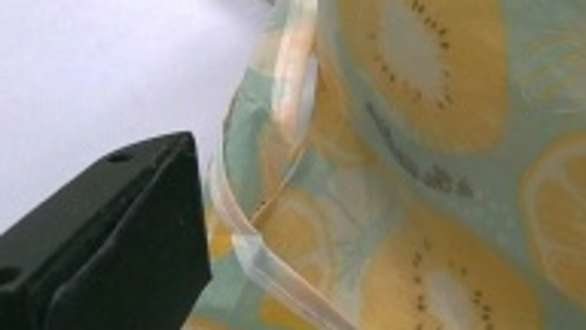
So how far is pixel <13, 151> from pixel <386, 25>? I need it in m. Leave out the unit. 0.154
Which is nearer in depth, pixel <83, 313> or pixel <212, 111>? pixel <83, 313>
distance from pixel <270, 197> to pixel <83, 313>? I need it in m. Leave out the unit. 0.106
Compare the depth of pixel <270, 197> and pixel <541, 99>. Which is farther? pixel <270, 197>
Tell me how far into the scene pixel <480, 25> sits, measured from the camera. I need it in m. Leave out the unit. 0.117
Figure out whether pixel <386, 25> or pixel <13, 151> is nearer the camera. pixel <386, 25>
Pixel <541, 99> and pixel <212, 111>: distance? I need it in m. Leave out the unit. 0.155
